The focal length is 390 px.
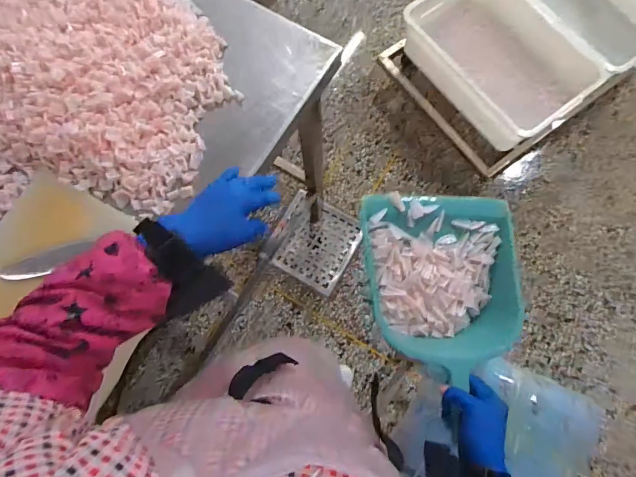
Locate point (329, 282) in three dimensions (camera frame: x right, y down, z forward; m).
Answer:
(0.042, 0.153, 1.381)

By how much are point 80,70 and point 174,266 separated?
382 millimetres

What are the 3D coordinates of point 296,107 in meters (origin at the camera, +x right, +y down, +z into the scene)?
(-0.034, -0.204, 0.612)

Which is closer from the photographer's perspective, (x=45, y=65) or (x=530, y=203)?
(x=45, y=65)

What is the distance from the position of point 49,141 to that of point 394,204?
19.60 inches

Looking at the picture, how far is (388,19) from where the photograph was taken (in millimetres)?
1614

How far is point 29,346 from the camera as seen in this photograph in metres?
0.32

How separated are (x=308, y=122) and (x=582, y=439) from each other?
30.95 inches

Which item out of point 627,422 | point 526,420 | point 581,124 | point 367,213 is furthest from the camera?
point 581,124

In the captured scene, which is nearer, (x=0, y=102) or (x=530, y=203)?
(x=0, y=102)

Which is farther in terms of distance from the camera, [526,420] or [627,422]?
[627,422]

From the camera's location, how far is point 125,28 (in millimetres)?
610

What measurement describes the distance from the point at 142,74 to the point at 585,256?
1472mm

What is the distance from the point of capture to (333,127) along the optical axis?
1.52 metres

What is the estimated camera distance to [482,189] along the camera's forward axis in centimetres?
142.7

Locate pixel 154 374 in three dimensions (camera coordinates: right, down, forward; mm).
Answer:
(-535, 445, 1290)

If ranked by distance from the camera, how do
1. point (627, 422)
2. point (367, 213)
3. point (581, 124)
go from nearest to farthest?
1. point (367, 213)
2. point (627, 422)
3. point (581, 124)

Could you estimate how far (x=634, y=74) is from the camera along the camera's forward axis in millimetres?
1549

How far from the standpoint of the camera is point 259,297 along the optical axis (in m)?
1.36

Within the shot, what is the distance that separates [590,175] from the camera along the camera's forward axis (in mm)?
1438

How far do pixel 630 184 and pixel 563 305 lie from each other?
0.51 m

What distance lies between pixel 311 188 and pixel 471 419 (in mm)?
745

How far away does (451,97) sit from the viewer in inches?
54.26
